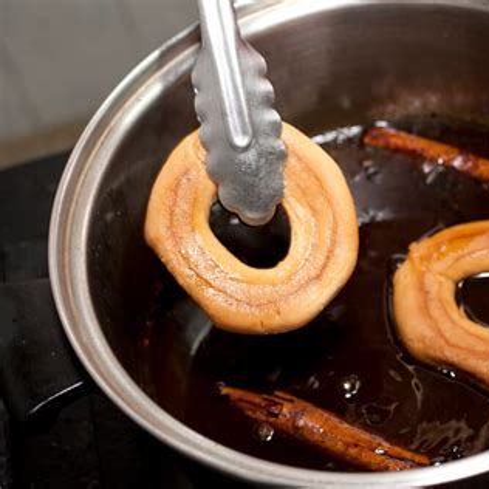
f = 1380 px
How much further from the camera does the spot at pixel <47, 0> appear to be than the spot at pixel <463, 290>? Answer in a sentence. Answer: The depth offset of the spot at pixel <47, 0> relative to the spot at pixel <463, 290> is 13.4 centimetres.
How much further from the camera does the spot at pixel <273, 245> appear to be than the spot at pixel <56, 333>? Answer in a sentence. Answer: The depth offset of the spot at pixel <273, 245> relative to the spot at pixel <56, 333> is 9.1 centimetres.
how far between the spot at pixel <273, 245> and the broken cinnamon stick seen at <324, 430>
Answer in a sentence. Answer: The segment joining the spot at pixel <273, 245> and the broken cinnamon stick seen at <324, 430> has a length of 9.4 centimetres.
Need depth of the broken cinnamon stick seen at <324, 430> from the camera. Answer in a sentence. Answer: The broken cinnamon stick seen at <324, 430> has a depth from the camera of 52.0 centimetres.
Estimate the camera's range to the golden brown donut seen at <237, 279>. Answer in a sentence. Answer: As far as I can tell, the golden brown donut seen at <237, 279> is 51.6 centimetres from the camera.
